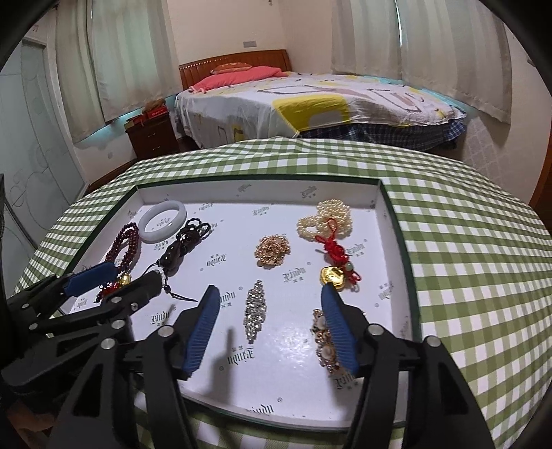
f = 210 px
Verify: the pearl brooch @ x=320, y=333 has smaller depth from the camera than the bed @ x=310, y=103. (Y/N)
Y.
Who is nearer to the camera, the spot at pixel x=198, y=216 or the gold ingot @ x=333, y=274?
The closer one is the gold ingot @ x=333, y=274.
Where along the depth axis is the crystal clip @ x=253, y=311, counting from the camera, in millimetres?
The camera is 148 millimetres from the crystal clip @ x=253, y=311.
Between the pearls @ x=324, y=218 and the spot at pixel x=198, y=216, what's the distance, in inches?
Close to 5.6 inches.
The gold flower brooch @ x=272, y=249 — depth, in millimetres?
181 millimetres, roughly.
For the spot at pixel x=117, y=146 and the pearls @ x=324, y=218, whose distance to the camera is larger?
That's the spot at pixel x=117, y=146.
